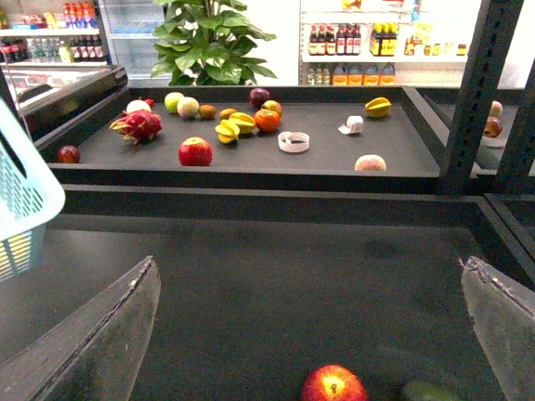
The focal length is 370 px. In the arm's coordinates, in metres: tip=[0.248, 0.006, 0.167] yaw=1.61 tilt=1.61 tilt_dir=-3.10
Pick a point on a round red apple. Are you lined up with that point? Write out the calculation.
Round red apple: pixel (334, 385)
Going straight down, the gripper lands: below the picture
Gap right in the picture: about 0.055 m
Gap up in the picture: about 0.196 m
Picture right, in the arm's axes = (cos(yaw), sin(yaw)) = (cos(1.61), sin(1.61)) = (-0.039, 0.999)
Picture up, in the arm's axes = (-sin(yaw), cos(yaw)) = (-0.999, -0.039)
Move = gap right * picture right + gap up * picture up = 0.055 * (-0.039, 0.999) + 0.196 * (-0.999, -0.039) = (-0.198, 0.047) m
Target = tip + move = (0.248, 0.006) + (-0.198, 0.047) = (0.050, 0.053) m
Length of the move = sqrt((-0.198)^2 + 0.047^2) = 0.204 m
Lined up (within 0.02 m)? 0.204 >= 0.02, so no
